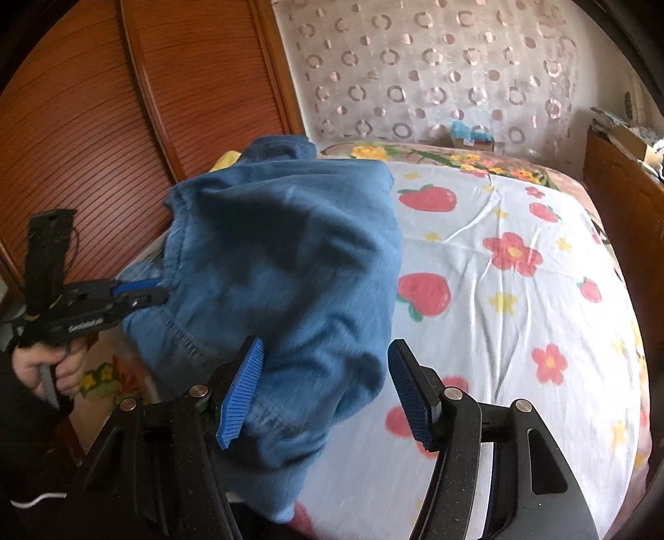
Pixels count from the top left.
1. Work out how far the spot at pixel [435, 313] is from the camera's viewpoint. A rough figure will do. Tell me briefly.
About 18cm from the camera.
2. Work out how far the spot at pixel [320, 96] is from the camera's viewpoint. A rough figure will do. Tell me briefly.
About 181cm from the camera.
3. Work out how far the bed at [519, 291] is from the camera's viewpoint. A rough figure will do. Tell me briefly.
About 18cm from the camera.
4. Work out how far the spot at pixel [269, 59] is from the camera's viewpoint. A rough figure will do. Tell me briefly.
About 93cm from the camera.
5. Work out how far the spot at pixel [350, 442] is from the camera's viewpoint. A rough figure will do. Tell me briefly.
About 13cm from the camera.
